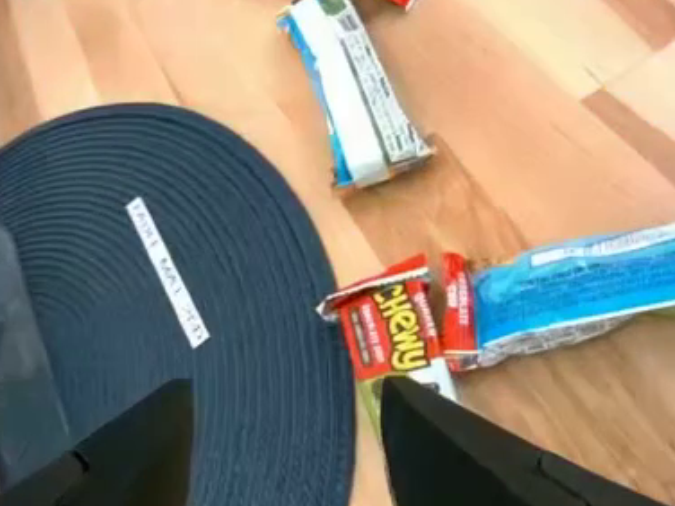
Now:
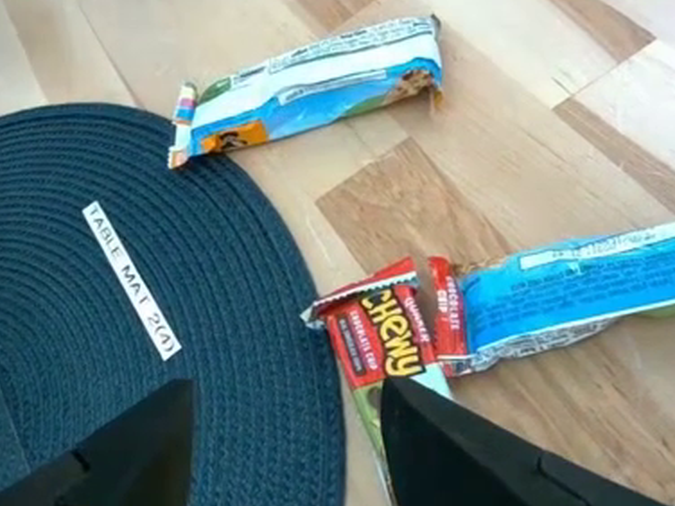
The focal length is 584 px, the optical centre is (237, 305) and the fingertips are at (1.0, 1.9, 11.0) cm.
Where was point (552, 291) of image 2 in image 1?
[558, 289]
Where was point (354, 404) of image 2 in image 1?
[361, 396]
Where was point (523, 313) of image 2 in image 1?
[529, 310]
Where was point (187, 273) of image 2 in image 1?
[218, 266]
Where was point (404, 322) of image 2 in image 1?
[413, 316]
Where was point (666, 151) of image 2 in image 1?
out of view
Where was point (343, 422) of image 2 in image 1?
[354, 411]
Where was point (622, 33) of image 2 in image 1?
[660, 17]
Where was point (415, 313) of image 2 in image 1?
[424, 308]
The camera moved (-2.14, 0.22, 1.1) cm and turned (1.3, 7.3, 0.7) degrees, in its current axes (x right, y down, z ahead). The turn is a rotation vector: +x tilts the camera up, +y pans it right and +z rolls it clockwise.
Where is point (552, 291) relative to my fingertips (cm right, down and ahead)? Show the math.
Match in image 1: (558, 289)
Lens distortion: small
Corrected for the turn = (558, 289) rotated by (-1.3, -7.3, -0.7) degrees = (467, 300)
Shift in x = 467 − 552 = -85 px
Pixels from centre = 467 − 237 = 230 px
Depth = (focal length × move right − pixels from centre × move ahead) ÷ shift = (584 × (-2.14) − 230 × 1.1) ÷ (-85) = (-1249.76 − 253) ÷ (-85) = -1502.76 ÷ (-85) = 17.7 cm
Right of the camera = (x − centre x) × depth ÷ focal length = (552 − 237) × 17.7 ÷ 584 = 9.5 cm
Down from the camera = (y − centre y) × depth ÷ focal length = (291 − 305) × 17.7 ÷ 584 = -0.4 cm
Offset = (right, down, depth) − fingertips = (9.5, -0.4, 17.7) − (1.0, 1.9, 11.0) = (8.5, -2.3, 6.7) cm
Would the fingertips close on that exact spot? no
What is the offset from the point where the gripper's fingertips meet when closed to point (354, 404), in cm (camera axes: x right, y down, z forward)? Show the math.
Match in image 1: (361, 396)
Lens distortion: small
Corrected for the turn = (361, 396) rotated by (-1.3, -7.3, -0.7) degrees = (286, 407)
Shift in x = 286 − 354 = -68 px
Pixels from centre = 286 − 237 = 49 px
Depth = (focal length × move right − pixels from centre × move ahead) ÷ shift = (584 × (-2.14) − 49 × 1.1) ÷ (-68) = (-1249.76 − 53.9) ÷ (-68) = -1303.66 ÷ (-68) = 19.2 cm
Right of the camera = (x − centre x) × depth ÷ focal length = (354 − 237) × 19.2 ÷ 584 = 3.8 cm
Down from the camera = (y − centre y) × depth ÷ focal length = (404 − 305) × 19.2 ÷ 584 = 3.3 cm
Offset = (right, down, depth) − fingertips = (3.8, 3.3, 19.2) − (1.0, 1.9, 11.0) = (2.8, 1.4, 8.2) cm
Would the fingertips close on that exact spot? no
